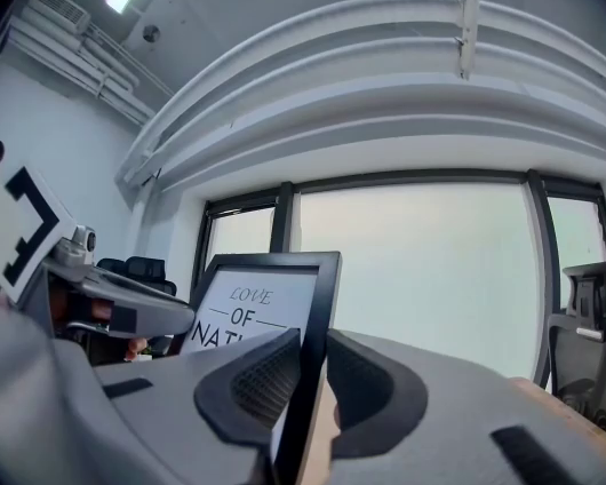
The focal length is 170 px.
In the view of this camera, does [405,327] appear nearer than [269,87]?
No

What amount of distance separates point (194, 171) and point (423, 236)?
72.57 inches

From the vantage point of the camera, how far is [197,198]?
1.470 meters

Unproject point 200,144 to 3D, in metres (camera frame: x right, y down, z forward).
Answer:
(-0.779, -0.736, 1.109)

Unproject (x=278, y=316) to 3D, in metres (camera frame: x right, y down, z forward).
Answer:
(-0.019, 0.054, 0.121)

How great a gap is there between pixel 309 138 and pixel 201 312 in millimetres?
969

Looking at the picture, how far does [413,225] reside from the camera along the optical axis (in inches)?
33.29

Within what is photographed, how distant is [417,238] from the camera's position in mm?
819

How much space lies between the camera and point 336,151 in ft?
2.660

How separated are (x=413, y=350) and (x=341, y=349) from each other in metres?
0.039

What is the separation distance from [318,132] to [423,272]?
0.944 metres

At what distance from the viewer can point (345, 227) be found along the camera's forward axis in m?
1.021

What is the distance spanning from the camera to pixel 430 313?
701 millimetres

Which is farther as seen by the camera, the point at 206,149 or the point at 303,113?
the point at 206,149

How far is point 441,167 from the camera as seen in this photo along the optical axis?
76.9 centimetres

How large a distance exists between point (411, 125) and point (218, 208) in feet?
5.123

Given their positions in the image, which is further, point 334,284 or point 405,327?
point 405,327

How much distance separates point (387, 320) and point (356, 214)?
63.4cm

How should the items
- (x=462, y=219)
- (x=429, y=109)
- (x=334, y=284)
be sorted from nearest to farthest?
(x=334, y=284) → (x=429, y=109) → (x=462, y=219)

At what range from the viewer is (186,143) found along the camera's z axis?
3.299ft

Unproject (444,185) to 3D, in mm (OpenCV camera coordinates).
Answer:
(825, -340, 805)

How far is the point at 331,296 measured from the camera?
117 mm

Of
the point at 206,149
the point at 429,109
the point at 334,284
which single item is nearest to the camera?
the point at 334,284
